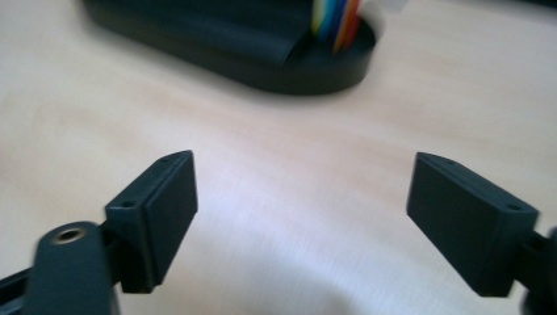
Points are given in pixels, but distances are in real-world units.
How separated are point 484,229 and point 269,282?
0.285 ft

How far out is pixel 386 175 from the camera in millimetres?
173

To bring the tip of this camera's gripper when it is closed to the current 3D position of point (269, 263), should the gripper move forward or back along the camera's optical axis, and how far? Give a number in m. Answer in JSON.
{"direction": "forward", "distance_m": 0.019}

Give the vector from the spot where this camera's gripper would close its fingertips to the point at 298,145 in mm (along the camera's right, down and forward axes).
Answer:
(5, -17, 71)

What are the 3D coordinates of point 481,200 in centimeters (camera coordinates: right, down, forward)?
(5.0, 1.0, 6.9)

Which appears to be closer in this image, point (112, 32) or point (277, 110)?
point (277, 110)

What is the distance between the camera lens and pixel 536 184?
0.18m

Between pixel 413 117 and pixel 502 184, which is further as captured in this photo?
pixel 413 117

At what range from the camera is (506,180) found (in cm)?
17.8

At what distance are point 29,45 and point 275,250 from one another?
26.2 cm

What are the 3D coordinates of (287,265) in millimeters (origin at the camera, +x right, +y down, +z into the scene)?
(4, 49, 130)

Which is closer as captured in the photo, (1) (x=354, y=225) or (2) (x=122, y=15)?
(1) (x=354, y=225)

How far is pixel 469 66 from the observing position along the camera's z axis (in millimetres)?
274

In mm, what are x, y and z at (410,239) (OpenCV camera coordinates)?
(67, 41, 144)

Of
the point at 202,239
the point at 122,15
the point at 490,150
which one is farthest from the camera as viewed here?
the point at 122,15

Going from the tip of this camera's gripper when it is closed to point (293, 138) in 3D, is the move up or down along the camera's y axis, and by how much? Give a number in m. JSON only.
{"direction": "up", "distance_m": 0.021}

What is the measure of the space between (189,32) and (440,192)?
0.23 m

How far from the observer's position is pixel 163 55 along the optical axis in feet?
0.78

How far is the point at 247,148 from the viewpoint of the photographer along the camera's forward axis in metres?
0.18

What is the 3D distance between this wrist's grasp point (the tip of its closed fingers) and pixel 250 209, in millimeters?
47

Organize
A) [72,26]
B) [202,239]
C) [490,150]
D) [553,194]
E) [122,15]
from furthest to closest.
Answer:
[72,26], [122,15], [490,150], [553,194], [202,239]

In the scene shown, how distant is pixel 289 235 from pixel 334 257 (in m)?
0.02

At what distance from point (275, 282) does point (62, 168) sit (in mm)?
131

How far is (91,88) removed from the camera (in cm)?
20.3

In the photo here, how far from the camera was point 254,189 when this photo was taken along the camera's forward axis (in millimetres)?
157

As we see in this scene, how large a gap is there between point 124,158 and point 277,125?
0.316 ft

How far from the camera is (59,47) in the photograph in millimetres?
234
